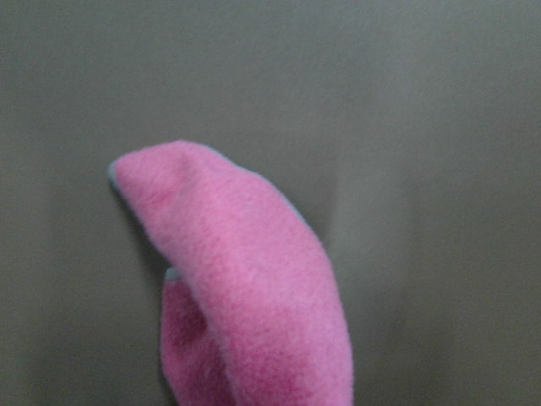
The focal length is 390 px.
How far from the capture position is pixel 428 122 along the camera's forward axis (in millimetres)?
183

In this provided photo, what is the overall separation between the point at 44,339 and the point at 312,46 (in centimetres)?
18.8

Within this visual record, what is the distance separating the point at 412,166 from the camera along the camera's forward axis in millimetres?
187

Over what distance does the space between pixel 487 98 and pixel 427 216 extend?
6.1 centimetres

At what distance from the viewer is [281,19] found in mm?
171

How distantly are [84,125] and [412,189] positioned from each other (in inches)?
6.09

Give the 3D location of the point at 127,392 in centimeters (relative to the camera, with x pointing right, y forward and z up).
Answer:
(-7.3, 19.7, -9.6)

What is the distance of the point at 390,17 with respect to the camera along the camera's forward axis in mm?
174

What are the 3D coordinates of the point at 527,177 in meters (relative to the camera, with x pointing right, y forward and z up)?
(0.125, 0.191, 0.012)

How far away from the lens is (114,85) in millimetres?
171

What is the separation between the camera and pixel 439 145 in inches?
7.30

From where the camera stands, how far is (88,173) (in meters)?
0.177

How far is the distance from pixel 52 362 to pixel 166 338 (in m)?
0.088

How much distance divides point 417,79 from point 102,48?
0.461 ft

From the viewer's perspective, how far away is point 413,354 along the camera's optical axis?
203 millimetres

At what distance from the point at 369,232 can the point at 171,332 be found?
10.3cm

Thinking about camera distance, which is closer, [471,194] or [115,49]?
[115,49]

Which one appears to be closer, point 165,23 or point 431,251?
point 165,23

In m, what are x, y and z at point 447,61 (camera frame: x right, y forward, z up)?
(0.081, 0.179, 0.064)

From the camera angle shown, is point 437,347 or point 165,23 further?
point 437,347

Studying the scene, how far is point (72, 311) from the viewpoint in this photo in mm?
188
